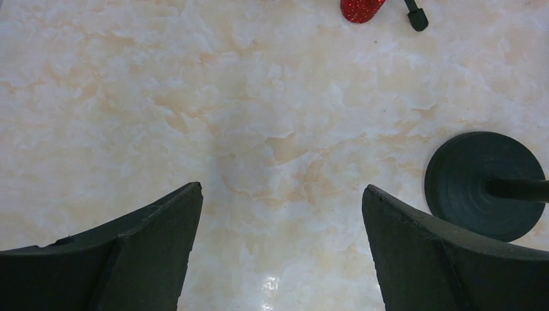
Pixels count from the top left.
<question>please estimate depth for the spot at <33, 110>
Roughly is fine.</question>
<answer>29 cm.</answer>
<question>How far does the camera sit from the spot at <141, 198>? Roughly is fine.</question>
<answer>28 cm.</answer>
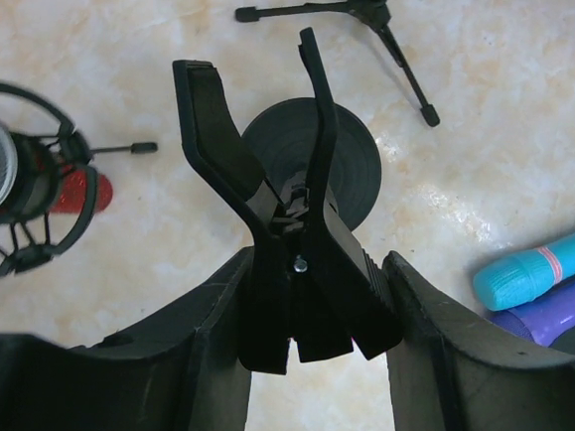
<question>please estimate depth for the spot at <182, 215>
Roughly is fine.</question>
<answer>40 cm.</answer>
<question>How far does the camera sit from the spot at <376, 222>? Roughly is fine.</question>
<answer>40 cm.</answer>
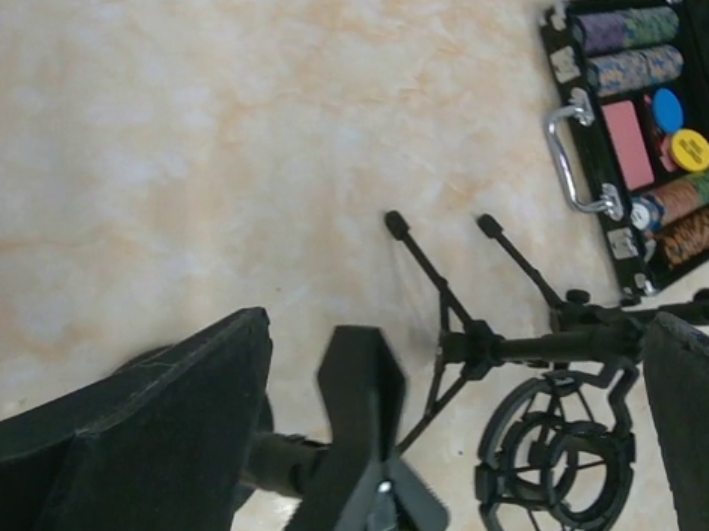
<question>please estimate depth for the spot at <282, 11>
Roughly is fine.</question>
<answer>48 cm.</answer>
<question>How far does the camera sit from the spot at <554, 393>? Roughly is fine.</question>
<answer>32 cm.</answer>
